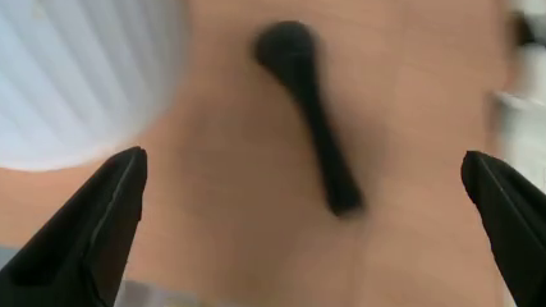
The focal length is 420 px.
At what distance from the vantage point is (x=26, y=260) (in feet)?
0.26

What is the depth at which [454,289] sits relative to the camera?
0.23m

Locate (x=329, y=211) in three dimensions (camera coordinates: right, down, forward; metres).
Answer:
(0.033, 0.034, 0.246)

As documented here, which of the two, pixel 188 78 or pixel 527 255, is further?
pixel 188 78

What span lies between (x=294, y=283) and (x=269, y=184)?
0.06 meters

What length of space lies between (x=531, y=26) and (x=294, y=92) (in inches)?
7.96

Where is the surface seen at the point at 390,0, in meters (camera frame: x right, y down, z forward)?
(0.092, -0.119, 0.332)

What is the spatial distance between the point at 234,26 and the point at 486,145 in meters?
0.19

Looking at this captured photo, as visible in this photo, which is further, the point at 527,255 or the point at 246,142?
the point at 246,142

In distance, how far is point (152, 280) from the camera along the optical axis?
222mm

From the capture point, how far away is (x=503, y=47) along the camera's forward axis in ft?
1.03

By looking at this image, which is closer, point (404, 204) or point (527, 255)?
point (527, 255)

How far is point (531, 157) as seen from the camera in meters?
0.27

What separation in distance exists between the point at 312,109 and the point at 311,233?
0.08 meters

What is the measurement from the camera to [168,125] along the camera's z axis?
264 millimetres

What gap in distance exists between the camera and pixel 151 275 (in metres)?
0.22

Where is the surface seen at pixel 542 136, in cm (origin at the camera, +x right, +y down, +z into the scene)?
(17.9, -1.1, 27.7)

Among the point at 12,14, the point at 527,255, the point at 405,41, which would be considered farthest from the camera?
the point at 405,41

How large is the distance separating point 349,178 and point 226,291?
0.318ft

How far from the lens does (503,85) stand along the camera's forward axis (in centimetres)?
29.7

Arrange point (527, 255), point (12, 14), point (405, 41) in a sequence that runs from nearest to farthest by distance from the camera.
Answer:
point (527, 255) < point (12, 14) < point (405, 41)

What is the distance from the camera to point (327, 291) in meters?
0.23

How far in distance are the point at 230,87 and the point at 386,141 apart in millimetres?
108
